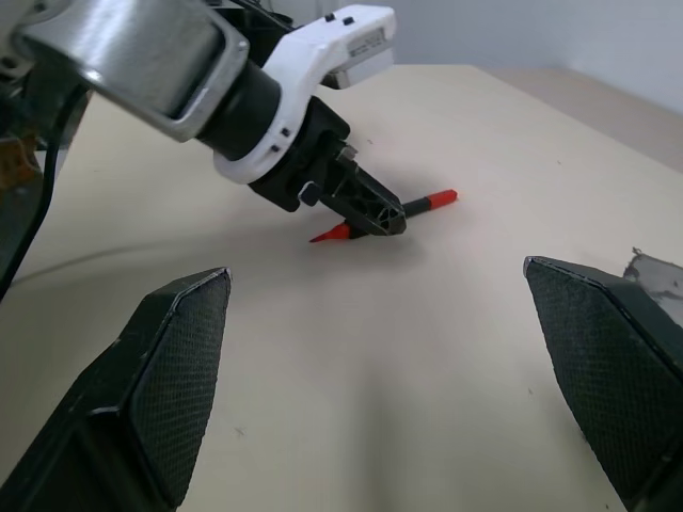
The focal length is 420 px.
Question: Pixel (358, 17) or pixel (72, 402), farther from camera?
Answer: Pixel (358, 17)

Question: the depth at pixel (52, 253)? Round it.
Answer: 25cm

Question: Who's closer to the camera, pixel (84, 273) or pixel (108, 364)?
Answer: Pixel (108, 364)

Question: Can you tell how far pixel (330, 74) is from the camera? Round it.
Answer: 21cm

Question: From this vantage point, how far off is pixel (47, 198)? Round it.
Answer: 25cm

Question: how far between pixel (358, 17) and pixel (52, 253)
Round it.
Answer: 22cm

